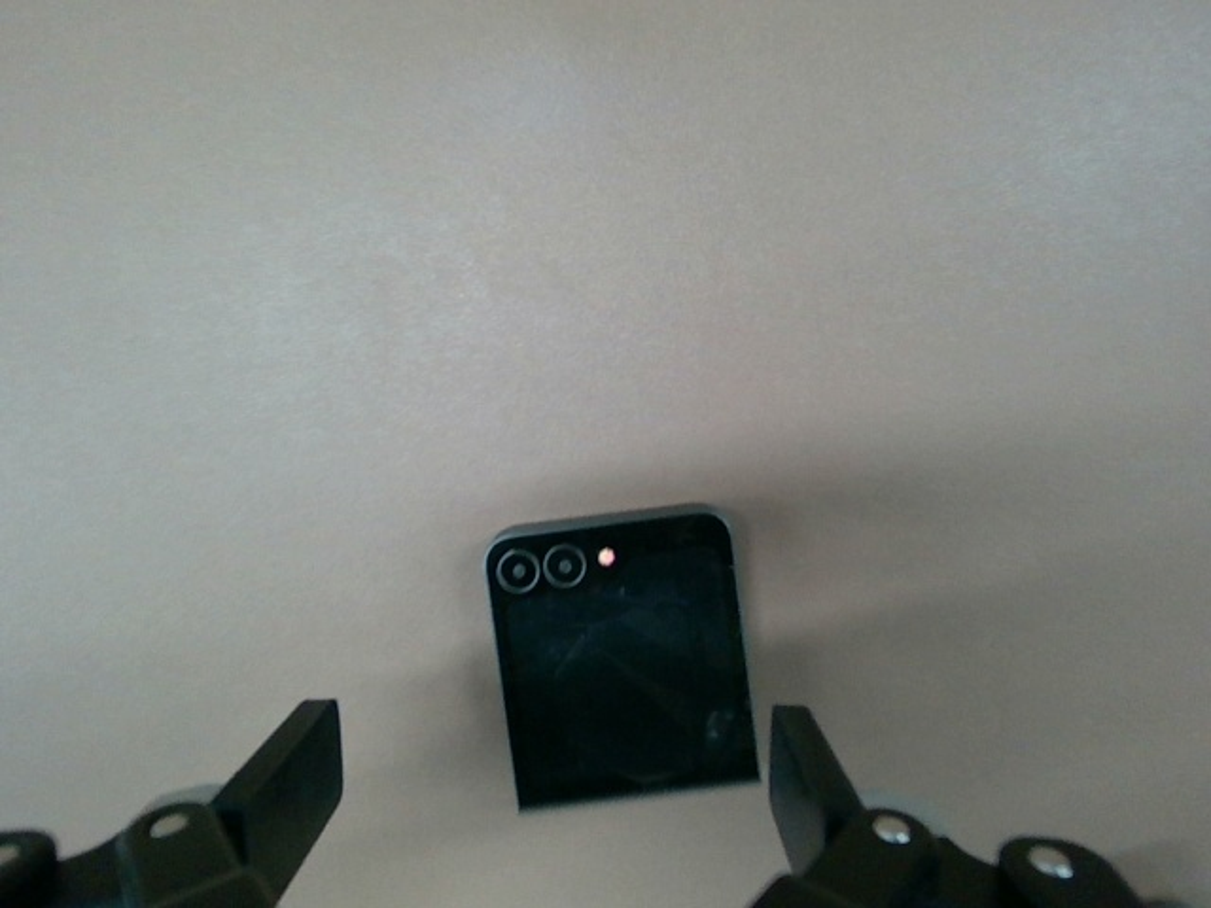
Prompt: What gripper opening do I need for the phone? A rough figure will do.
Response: approx. 7 cm

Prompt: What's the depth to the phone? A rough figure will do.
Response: approx. 21 cm

